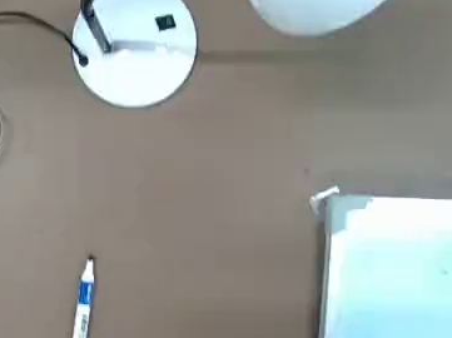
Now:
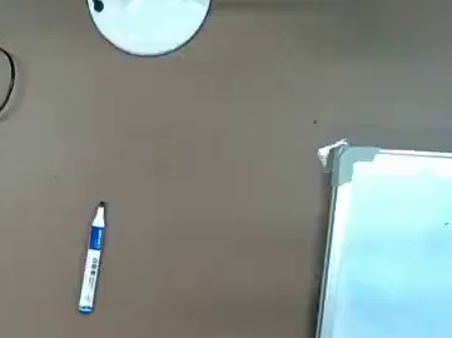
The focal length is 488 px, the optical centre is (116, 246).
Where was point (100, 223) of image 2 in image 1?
[90, 278]
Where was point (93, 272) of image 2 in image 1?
[83, 327]
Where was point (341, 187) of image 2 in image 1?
[334, 235]
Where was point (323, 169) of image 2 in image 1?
[316, 218]
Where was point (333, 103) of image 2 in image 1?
[323, 151]
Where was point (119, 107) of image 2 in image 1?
[107, 159]
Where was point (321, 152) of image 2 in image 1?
[313, 199]
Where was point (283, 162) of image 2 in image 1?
[275, 211]
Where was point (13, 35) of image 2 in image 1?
out of view
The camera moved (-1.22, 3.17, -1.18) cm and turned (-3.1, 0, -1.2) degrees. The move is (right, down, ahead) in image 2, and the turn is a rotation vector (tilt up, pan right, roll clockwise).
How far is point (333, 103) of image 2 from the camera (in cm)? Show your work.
Same point in image 1: (323, 151)
Lens distortion: small
With the camera's turn undone = (323, 151) rotated by (3.1, 0, 1.2) degrees = (328, 128)
Shift in y = 128 - 103 = 25 px
Pixels from centre = 128 - 246 = -118 px
Depth = (focal length · move down - pixels from centre · move ahead) / shift = (488 · 3.17 - (-118) · (-1.18)) / 25 = (1546.96 - 139.24) / 25 = 1407.72 / 25 = 56.3 cm
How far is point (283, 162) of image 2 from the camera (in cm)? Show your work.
Same point in image 1: (275, 211)
Lens distortion: small
With the camera's turn undone = (275, 211) rotated by (3.1, 0, 1.2) degrees = (277, 188)
Shift in y = 188 - 162 = 26 px
Pixels from centre = 188 - 246 = -58 px
Depth = (focal length · move down - pixels from centre · move ahead) / shift = (488 · 3.17 - (-58) · (-1.18)) / 26 = (1546.96 - 68.44) / 26 = 1478.52 / 26 = 56.9 cm
